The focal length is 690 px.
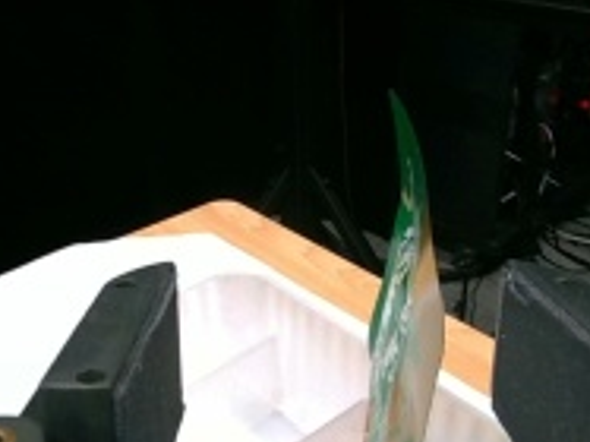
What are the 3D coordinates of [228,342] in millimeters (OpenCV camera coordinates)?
(-42, 77, 427)

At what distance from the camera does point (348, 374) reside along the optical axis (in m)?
0.377

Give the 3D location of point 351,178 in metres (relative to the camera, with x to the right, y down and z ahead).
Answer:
(0.143, -0.106, 1.761)

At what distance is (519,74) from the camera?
1.644 meters

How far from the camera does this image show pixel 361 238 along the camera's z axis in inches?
65.37

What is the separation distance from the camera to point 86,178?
1484mm

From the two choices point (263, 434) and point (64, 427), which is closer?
point (64, 427)

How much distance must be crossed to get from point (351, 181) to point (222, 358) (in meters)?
1.362

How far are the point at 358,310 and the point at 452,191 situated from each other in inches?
50.77

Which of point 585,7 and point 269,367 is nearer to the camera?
point 269,367

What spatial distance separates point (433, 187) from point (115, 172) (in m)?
0.816

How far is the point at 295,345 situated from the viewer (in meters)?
0.406

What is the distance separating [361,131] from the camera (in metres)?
1.740

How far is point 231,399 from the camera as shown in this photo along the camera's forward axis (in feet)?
1.299

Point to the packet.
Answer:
(392, 393)

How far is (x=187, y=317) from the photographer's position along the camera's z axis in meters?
0.405

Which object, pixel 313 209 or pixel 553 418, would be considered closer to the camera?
pixel 553 418

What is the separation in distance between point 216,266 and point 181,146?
107.6 cm
